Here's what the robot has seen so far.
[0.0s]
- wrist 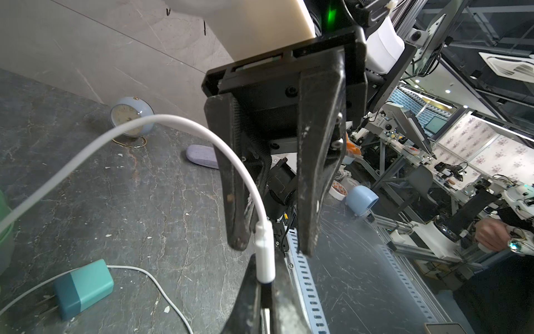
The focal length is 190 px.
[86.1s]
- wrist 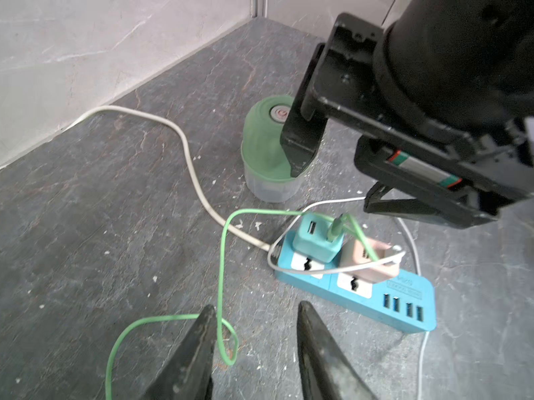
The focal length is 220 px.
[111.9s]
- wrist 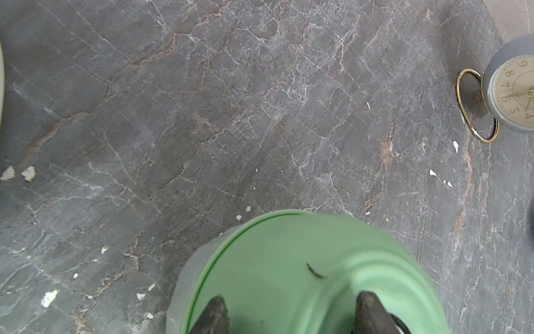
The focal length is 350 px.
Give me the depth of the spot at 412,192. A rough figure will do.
279 mm

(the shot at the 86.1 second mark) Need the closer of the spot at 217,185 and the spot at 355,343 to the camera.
the spot at 355,343

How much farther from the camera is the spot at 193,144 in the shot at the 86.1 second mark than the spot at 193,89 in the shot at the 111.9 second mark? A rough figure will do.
151 mm

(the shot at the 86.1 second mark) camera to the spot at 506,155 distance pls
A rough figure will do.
98 mm

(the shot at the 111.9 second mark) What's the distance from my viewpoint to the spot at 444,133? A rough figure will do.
310 mm

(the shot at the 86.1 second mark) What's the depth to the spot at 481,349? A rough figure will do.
243 mm

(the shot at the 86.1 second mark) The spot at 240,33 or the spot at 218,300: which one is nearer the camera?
the spot at 218,300

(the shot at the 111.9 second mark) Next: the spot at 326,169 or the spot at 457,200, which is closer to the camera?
the spot at 326,169

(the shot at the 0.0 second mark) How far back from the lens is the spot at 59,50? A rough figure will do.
493 mm

